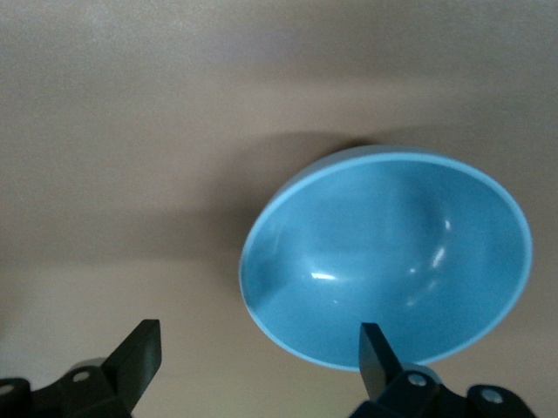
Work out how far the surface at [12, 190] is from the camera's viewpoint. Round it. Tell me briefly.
Close to 8 in.
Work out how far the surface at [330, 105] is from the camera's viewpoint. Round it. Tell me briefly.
Close to 7 in.
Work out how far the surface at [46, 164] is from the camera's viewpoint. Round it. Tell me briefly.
Close to 8 in.
